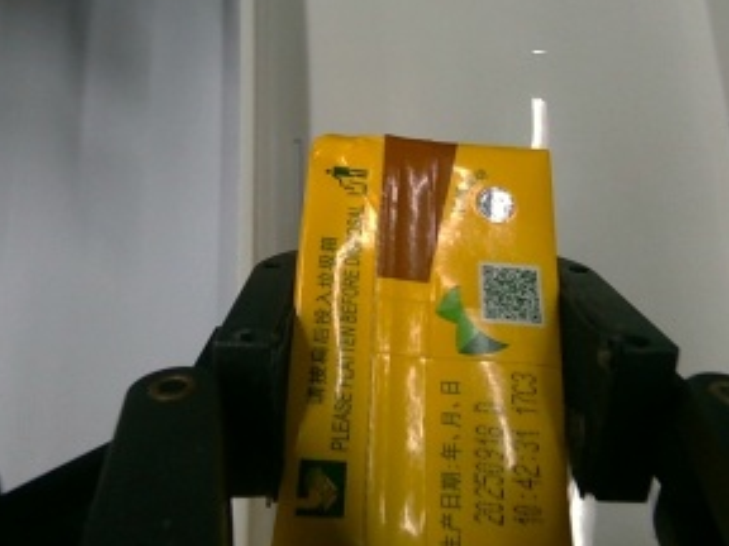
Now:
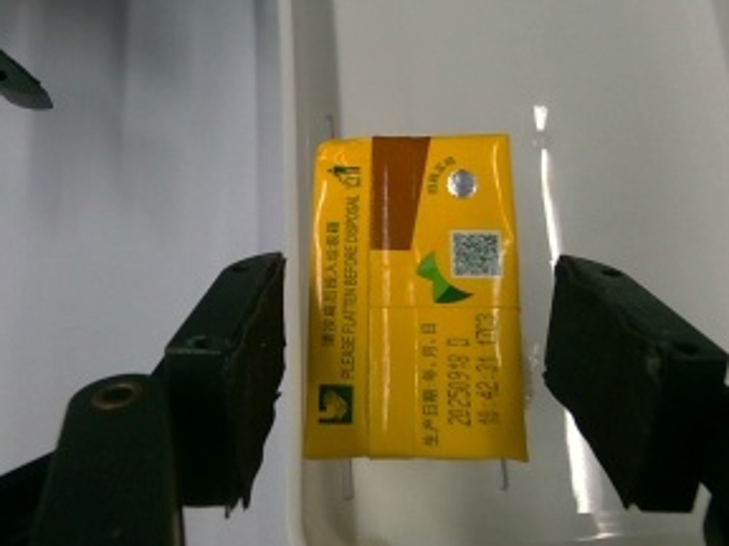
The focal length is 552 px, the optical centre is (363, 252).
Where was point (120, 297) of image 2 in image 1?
[69, 326]
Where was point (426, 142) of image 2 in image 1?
moved
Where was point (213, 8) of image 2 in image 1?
[178, 15]
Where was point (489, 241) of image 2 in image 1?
moved
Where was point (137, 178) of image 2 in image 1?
[91, 197]
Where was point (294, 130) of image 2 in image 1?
[250, 155]
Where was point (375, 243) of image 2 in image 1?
moved
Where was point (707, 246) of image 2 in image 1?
[695, 281]
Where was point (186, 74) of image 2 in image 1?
[146, 86]
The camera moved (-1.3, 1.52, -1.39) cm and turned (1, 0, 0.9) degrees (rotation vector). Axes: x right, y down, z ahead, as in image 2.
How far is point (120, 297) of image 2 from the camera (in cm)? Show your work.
In image 1: (69, 326)
Lens distortion: small
With the camera's turn undone = (69, 326) rotated by (-1, 0, -0.9) degrees = (70, 340)
Shift in x = 70 - 120 = -50 px
Pixels from centre = 70 - 363 = -293 px
Depth = (focal length * move right - pixels from centre * move ahead) / shift = (552 * (-1.3) - (-293) * (-1.39)) / (-50) = (-717.6 - 407.27) / (-50) = -1124.87 / (-50) = 22.5 cm
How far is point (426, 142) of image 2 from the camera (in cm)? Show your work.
In image 1: it moved, so can't triangulate
Depth ≈ 11.5 cm
